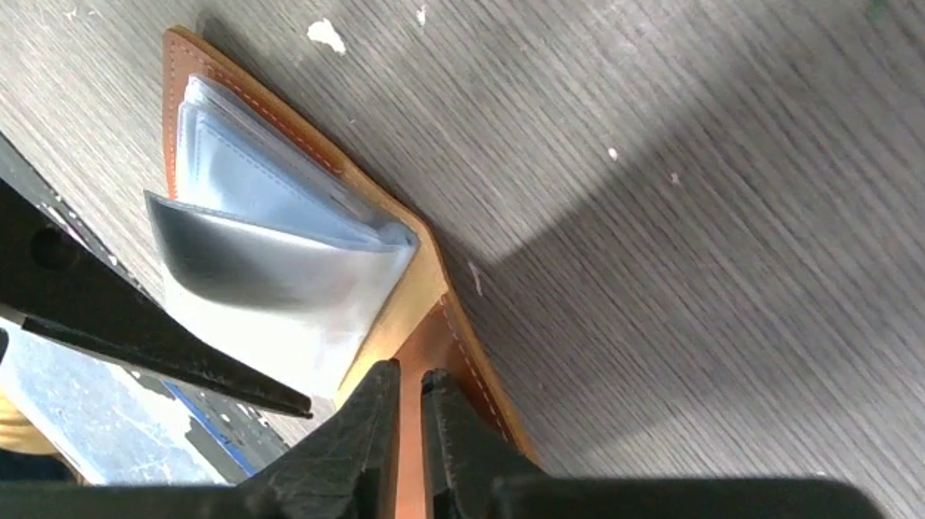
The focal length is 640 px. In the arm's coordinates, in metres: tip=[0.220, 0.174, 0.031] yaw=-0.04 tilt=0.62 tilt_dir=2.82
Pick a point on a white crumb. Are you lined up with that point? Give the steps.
White crumb: at (322, 34)
Going straight down, the gripper lands at: (466, 316)
Offset right in the picture ≈ -0.040 m
Offset up in the picture ≈ 0.064 m
Picture right, in the arm's axes = (cos(yaw), sin(yaw)) = (cos(-0.04), sin(-0.04)) = (0.999, -0.040)
Picture up, in the arm's axes = (-sin(yaw), cos(yaw)) = (0.040, 0.999)
Move = offset right × picture right + offset up × picture up = -0.040 × (0.999, -0.040) + 0.064 × (0.040, 0.999) = (-0.037, 0.066) m
Goal = tip + move = (0.220, 0.174) + (-0.037, 0.066) = (0.183, 0.240) m
Length of the move = √((-0.037)² + 0.066²) = 0.076 m
Lined up (within 0.02 m)? 0.076 ≥ 0.02, so no
